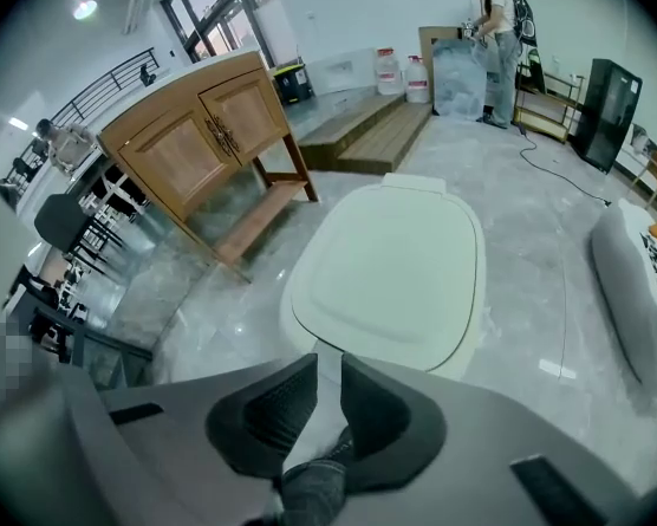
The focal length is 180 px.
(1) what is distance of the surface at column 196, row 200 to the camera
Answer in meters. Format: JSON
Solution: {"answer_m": 0.475}
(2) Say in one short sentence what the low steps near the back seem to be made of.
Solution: The steps seem to be made of wood.
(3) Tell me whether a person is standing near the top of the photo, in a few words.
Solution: Yes, near the top right.
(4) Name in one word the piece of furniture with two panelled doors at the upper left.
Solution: Cabinet
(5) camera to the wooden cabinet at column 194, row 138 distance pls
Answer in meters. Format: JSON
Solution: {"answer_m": 0.399}
